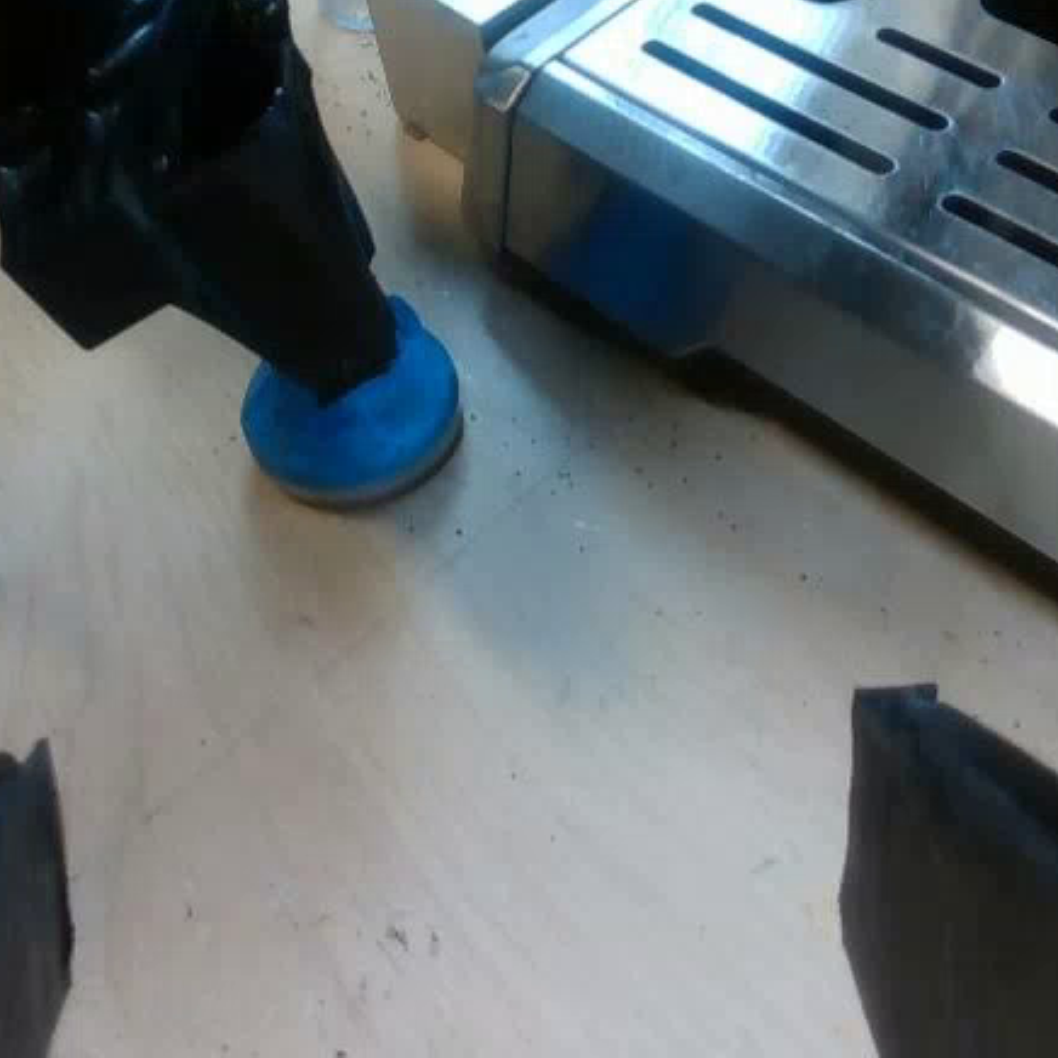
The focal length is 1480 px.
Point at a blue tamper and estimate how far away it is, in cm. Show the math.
Location: (360, 433)
Edges: (260, 466), (455, 363)
Apparent size = √((455 − 260)² + (466 − 363)²) = 221 px
True size ≈ 5.0 cm
Distance = focal length × true size ÷ apparent size = 1480 × 5.0 ÷ 221 = 33.5 cm
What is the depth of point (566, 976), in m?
0.263
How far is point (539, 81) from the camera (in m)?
0.325
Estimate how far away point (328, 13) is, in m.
0.445
